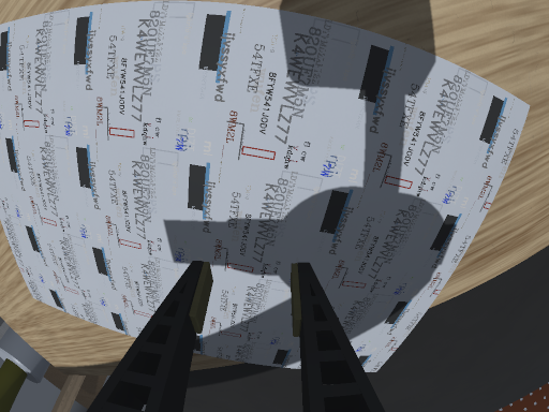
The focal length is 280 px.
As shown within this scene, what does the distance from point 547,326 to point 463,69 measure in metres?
0.289

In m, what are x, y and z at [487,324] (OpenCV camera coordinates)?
(0.167, 0.093, 0.165)

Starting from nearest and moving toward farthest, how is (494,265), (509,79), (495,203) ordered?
1. (509,79)
2. (495,203)
3. (494,265)

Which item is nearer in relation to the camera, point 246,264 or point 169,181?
point 169,181

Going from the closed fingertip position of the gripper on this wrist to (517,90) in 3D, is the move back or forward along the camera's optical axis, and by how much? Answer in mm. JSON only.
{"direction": "back", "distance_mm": 21}

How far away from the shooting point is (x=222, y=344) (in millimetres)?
175

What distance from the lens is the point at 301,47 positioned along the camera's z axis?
8.9 centimetres

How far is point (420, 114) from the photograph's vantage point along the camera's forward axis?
98 millimetres

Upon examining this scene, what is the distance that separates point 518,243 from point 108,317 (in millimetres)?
278

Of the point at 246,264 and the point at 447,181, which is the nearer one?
the point at 447,181

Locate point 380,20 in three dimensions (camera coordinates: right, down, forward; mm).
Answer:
(38, -66, 82)

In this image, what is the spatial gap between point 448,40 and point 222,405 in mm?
331

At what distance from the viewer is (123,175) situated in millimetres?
116

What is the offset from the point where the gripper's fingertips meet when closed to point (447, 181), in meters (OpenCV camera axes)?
(0.087, -0.036, 0.003)

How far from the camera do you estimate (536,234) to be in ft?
0.403

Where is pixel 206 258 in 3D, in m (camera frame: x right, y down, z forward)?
(-0.034, 0.026, 0.137)

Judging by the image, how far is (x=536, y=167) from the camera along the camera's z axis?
103mm

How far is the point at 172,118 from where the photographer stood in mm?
103

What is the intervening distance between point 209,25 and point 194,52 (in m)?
0.011

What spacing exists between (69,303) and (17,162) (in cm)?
11.5

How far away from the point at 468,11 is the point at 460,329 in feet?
0.663

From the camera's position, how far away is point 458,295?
14.8 centimetres

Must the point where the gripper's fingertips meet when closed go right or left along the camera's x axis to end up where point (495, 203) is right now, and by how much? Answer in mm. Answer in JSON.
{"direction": "right", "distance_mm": 122}

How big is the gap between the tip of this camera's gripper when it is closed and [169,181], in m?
0.052

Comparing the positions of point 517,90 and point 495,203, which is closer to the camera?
point 517,90

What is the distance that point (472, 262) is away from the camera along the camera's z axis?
0.438 ft

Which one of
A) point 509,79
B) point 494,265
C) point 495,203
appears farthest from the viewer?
point 494,265
